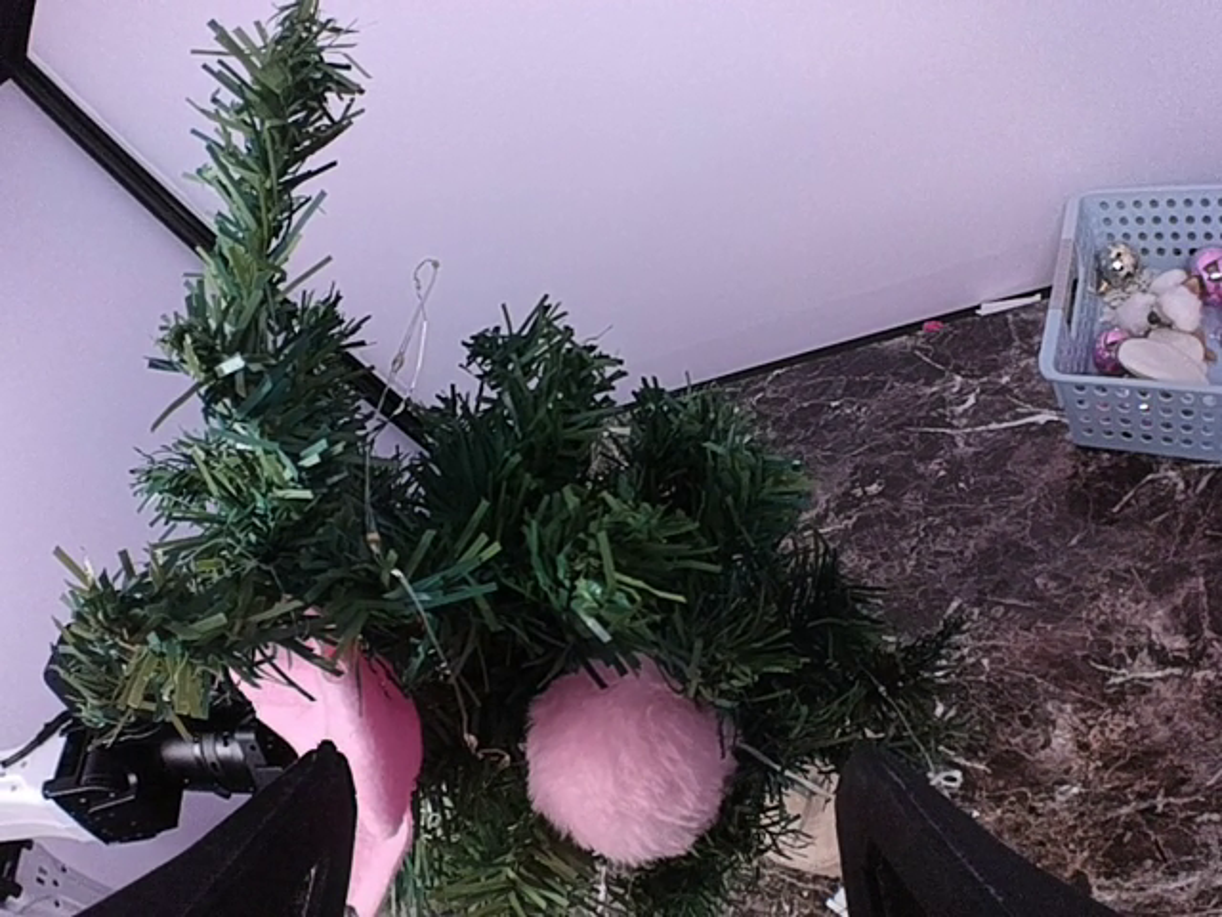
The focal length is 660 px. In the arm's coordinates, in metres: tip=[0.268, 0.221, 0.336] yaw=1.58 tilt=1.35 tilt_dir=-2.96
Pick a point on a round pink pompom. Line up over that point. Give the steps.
Round pink pompom: pixel (631, 763)
Going straight down, the gripper lands at: (949, 907)
Offset right in the picture ≈ -0.018 m
Offset up in the picture ≈ 0.021 m
Picture right, in the arm's axes = (cos(yaw), sin(yaw)) = (cos(1.58), sin(1.58)) = (-0.009, 1.000)
Picture up, in the arm's axes = (-sin(yaw), cos(yaw)) = (-1.000, -0.009)
Move = offset right · picture right + offset up · picture up = -0.018 · (-0.009, 1.000) + 0.021 · (-1.000, -0.009) = (-0.021, -0.018) m
Target = tip + move = (0.268, 0.221) + (-0.021, -0.018) = (0.247, 0.203) m
Length of the move = √((-0.021)² + (-0.018)²) = 0.028 m
Lined up to begin with (within 0.02 m)? 0.028 ≥ 0.02, so no
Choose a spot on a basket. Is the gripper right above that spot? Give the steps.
Basket: pixel (1135, 415)
Going straight down, the gripper lands at: (949, 907)
Offset right in the picture ≈ 0.222 m
Offset up in the picture ≈ 0.222 m
Picture right, in the arm's axes = (cos(yaw), sin(yaw)) = (cos(1.58), sin(1.58)) = (-0.009, 1.000)
Picture up, in the arm's axes = (-sin(yaw), cos(yaw)) = (-1.000, -0.009)
Move = offset right · picture right + offset up · picture up = 0.222 · (-0.009, 1.000) + 0.222 · (-1.000, -0.009) = (-0.224, 0.220) m
Target = tip + move = (0.268, 0.221) + (-0.224, 0.220) = (0.044, 0.441) m
Length of the move = √((-0.224)² + 0.220²) = 0.314 m
Lined up (within 0.02 m)? 0.314 ≥ 0.02, so no
